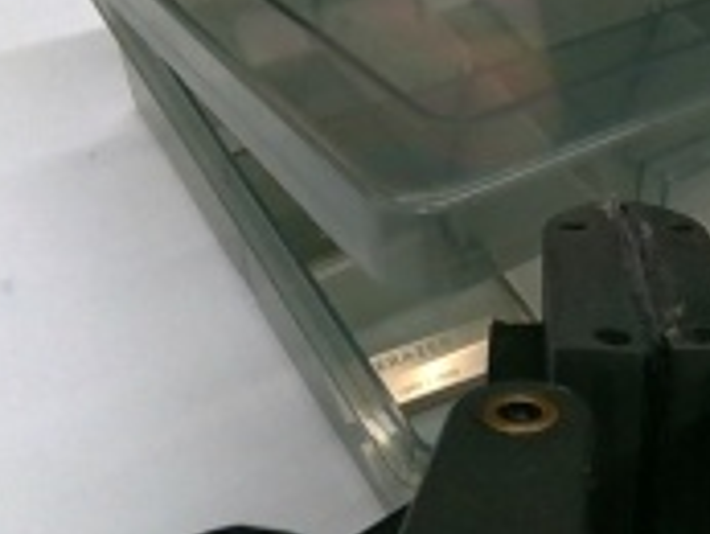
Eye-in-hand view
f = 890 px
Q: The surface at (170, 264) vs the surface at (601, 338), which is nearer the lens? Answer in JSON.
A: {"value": "surface at (601, 338)"}
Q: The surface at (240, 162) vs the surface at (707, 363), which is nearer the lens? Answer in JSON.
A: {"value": "surface at (707, 363)"}
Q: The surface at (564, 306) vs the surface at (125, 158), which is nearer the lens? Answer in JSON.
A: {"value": "surface at (564, 306)"}
